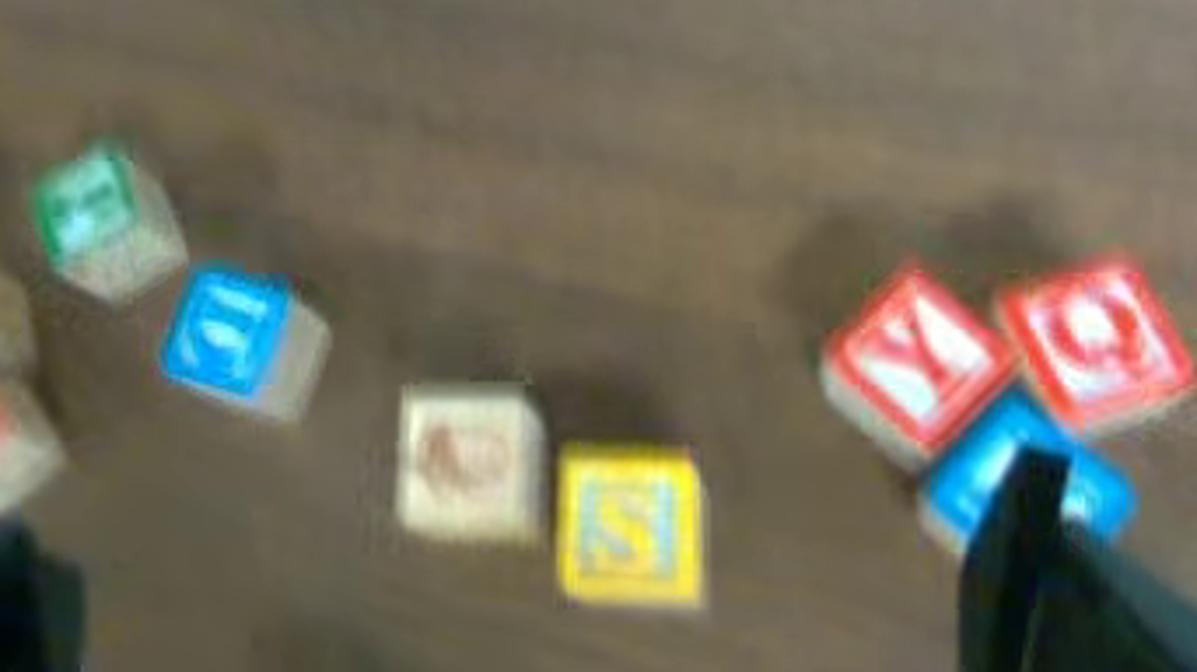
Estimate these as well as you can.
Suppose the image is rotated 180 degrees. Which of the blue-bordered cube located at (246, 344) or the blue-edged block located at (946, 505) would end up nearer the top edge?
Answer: the blue-edged block
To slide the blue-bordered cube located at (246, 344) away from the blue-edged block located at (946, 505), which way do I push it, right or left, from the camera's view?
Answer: left
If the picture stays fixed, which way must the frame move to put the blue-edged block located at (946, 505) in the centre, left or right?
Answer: right
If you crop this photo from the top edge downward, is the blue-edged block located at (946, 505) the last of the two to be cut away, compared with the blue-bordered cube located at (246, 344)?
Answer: yes
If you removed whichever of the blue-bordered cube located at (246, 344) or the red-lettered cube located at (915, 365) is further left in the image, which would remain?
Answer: the red-lettered cube
